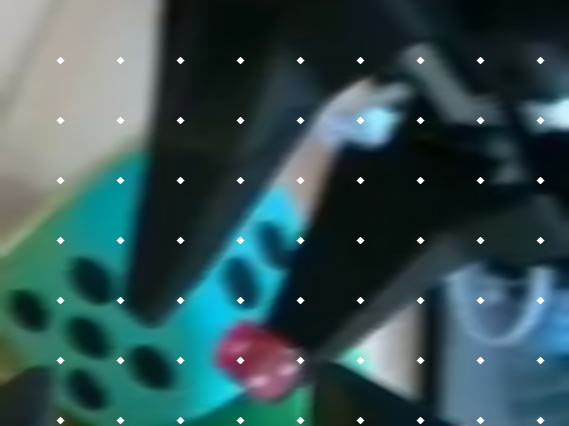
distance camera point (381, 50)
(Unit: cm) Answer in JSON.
{"result_cm": 15.1}
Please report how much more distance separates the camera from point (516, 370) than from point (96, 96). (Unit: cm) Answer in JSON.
{"result_cm": 318.3}
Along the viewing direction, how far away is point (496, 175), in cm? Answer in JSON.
{"result_cm": 19.8}
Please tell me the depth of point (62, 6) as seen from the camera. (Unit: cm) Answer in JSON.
{"result_cm": 36.3}
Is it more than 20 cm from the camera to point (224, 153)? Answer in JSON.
{"result": false}
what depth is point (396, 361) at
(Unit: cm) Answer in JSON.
{"result_cm": 54.9}
